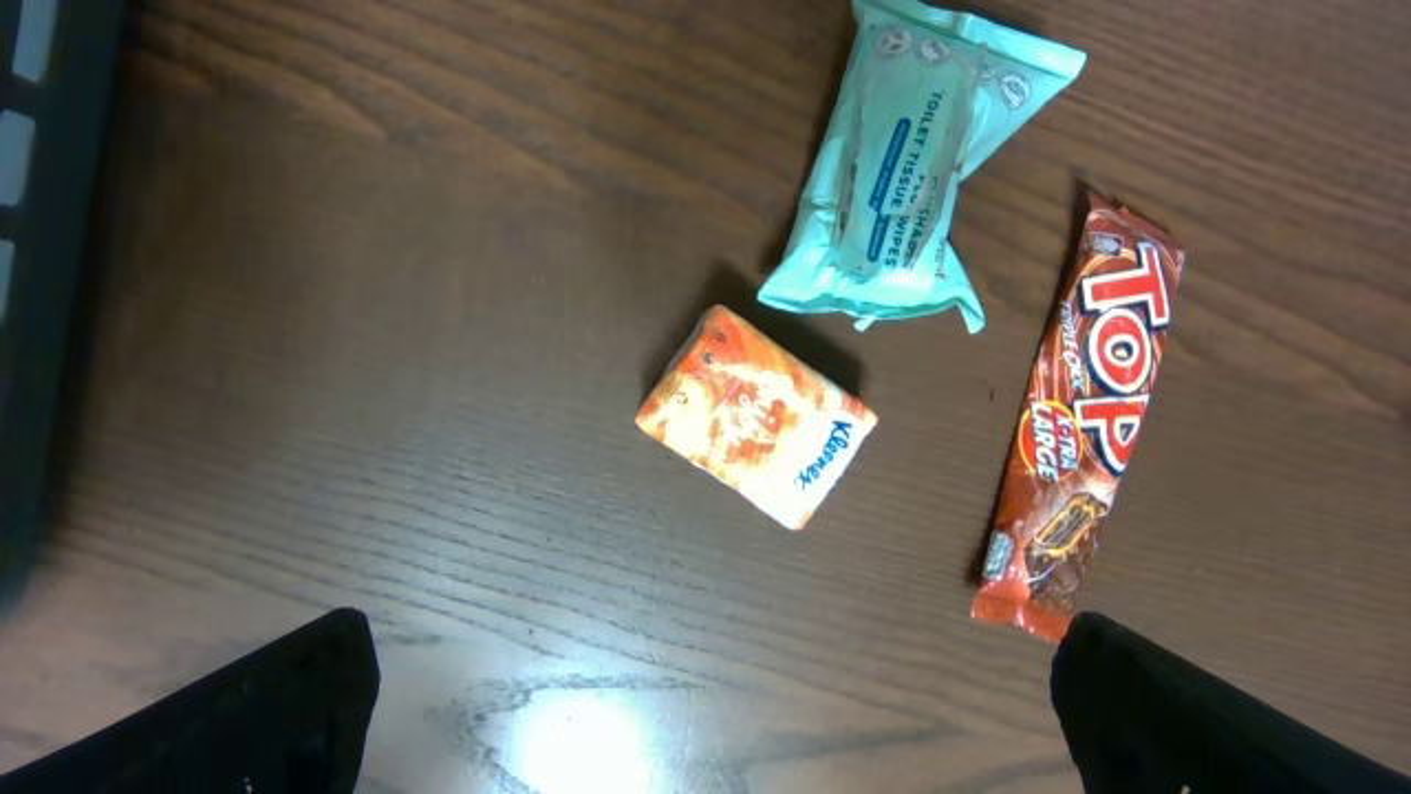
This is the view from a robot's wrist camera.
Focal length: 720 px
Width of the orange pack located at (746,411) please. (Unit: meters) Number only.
0.050
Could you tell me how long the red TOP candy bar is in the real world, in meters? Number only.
0.174
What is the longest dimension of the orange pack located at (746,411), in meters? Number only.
0.073
